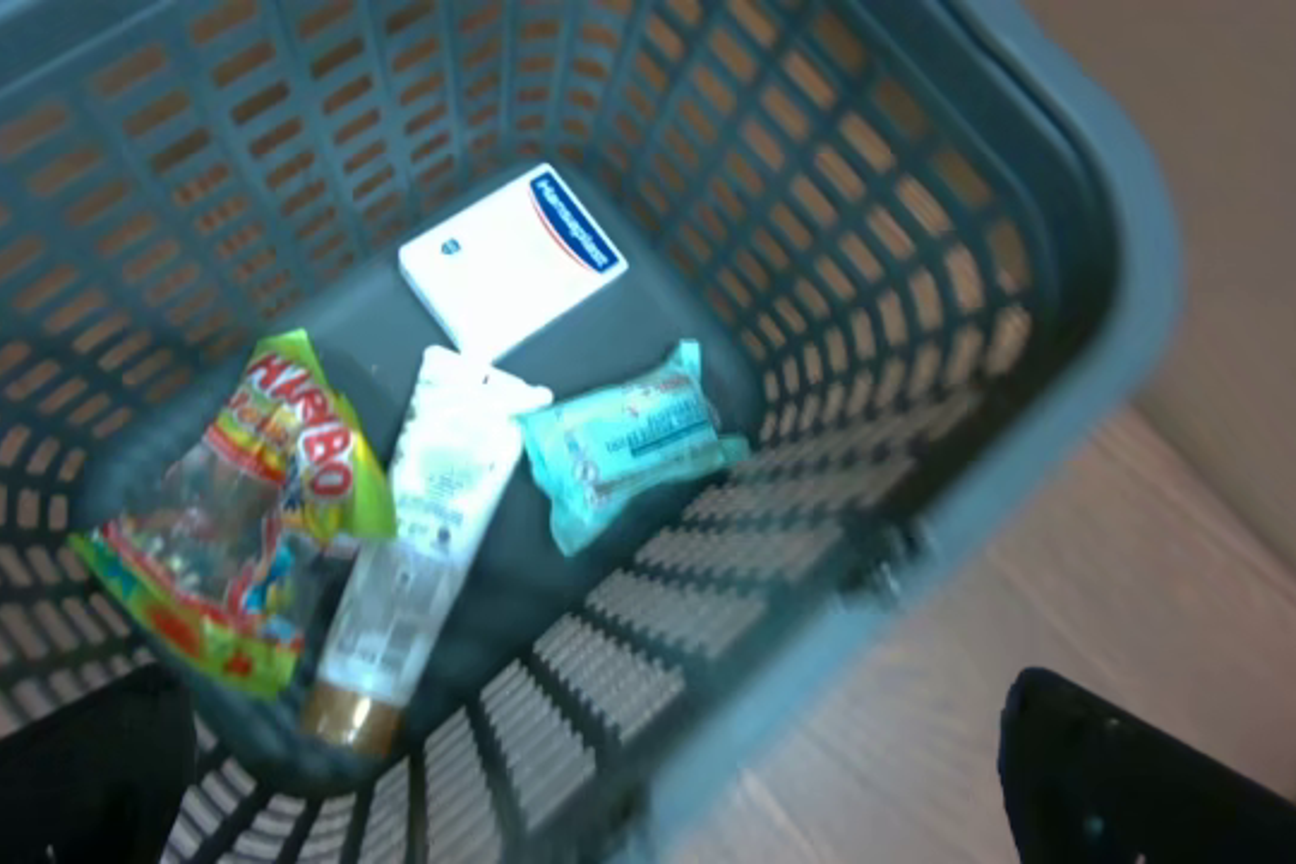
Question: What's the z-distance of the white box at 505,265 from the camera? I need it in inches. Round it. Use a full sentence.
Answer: Seen from the camera, the white box at 505,265 lies at a depth of 18 inches.

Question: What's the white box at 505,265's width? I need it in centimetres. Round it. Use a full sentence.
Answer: To fit around the white box at 505,265, the fingers should spread 11 centimetres.

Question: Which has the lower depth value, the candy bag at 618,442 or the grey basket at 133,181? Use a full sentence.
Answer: The candy bag at 618,442 and the grey basket at 133,181 differ in depth, and the closer of them is the grey basket.

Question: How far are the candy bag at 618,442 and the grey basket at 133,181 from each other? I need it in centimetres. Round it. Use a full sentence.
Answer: distance from the candy bag at 618,442 to the grey basket at 133,181 is roughly 25 centimetres

